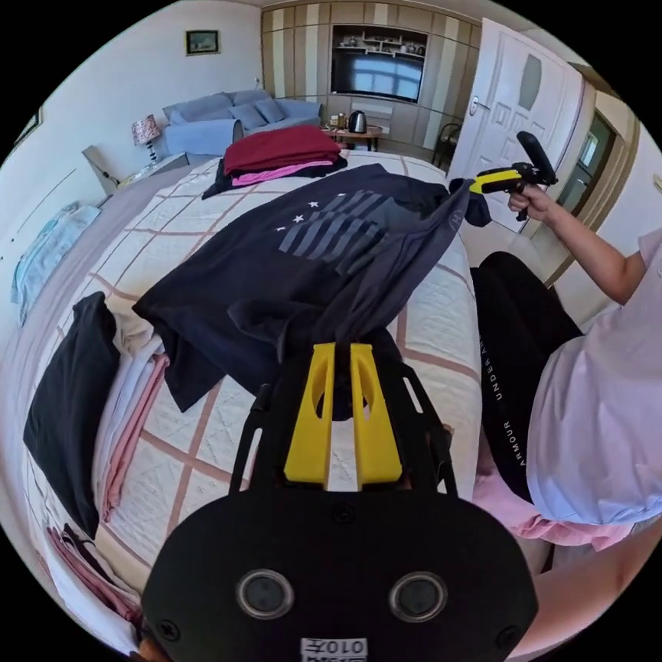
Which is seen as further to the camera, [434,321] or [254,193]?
[254,193]

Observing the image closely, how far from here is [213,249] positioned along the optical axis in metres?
0.318

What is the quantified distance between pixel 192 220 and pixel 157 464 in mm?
496

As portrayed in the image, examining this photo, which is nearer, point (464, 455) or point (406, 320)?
point (464, 455)

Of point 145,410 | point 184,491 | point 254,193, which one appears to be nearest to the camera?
point 184,491

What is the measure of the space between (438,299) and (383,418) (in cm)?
26.2

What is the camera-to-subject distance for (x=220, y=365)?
217mm

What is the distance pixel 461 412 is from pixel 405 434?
191mm

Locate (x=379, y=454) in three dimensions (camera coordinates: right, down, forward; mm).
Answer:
(16, 41, 63)

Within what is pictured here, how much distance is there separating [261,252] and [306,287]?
110 mm

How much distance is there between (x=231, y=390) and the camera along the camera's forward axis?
21.1 centimetres

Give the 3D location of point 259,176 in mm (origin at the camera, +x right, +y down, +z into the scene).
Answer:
(-191, -420, 482)

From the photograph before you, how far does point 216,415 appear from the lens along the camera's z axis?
197mm

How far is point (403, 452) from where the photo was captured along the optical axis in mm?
63

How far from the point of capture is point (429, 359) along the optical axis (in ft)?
0.772

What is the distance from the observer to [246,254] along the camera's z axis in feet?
1.017

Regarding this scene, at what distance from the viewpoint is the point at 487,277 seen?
42.7cm

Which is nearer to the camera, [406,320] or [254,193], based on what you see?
[406,320]

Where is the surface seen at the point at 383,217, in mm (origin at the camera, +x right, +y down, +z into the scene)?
(98, -214, 369)

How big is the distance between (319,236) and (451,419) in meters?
0.315

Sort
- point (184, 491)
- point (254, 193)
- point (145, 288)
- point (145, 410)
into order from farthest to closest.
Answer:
point (254, 193) > point (145, 288) > point (145, 410) > point (184, 491)

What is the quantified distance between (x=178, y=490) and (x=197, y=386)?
120mm

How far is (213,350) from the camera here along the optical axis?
22.4 centimetres
